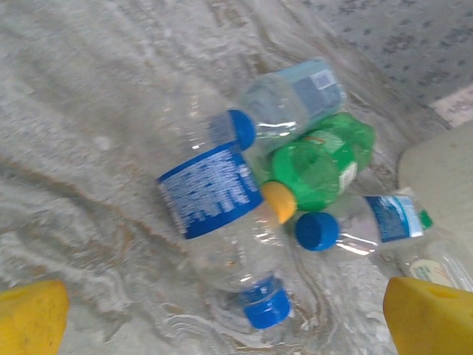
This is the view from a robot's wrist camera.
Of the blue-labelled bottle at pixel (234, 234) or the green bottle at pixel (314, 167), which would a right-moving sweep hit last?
The green bottle
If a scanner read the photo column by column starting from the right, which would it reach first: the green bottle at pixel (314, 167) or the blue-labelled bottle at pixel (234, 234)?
The green bottle
